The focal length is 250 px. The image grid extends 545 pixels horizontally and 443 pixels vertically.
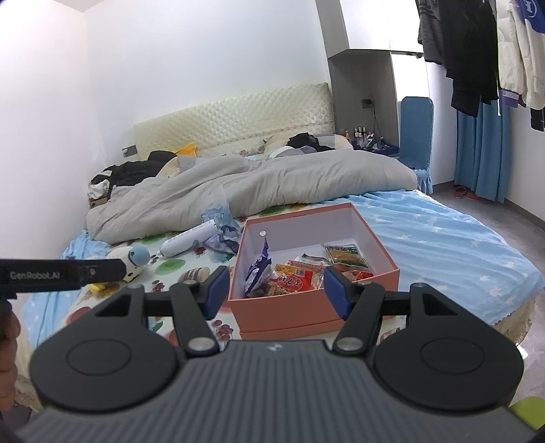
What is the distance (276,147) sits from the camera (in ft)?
6.30

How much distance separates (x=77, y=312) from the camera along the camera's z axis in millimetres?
557

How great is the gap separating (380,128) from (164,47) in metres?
2.14

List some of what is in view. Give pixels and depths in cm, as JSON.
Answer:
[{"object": "green-edged packet", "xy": [344, 256], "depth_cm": 61.2}, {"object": "white bottle", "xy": [187, 242], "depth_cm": 80.7}, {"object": "box", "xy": [283, 315], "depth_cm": 41.6}]

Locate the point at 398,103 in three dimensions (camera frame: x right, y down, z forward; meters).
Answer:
(0.964, -0.855, 1.719)

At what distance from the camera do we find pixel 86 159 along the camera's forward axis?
1.79m

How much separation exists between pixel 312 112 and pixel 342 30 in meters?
0.79

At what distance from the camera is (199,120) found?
6.639ft

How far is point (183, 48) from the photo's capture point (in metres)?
1.85

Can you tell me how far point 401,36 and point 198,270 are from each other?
2.12 meters

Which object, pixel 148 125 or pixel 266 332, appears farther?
pixel 148 125

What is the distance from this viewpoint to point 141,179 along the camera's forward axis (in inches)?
61.60

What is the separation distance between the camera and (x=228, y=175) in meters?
1.18

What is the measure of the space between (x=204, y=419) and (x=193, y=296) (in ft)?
0.17

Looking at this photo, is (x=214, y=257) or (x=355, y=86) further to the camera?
(x=355, y=86)

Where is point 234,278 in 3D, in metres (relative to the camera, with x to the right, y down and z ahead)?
(-0.082, 0.130, 0.477)

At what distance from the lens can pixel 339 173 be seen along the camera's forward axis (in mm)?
1014

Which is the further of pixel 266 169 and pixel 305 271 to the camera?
pixel 266 169
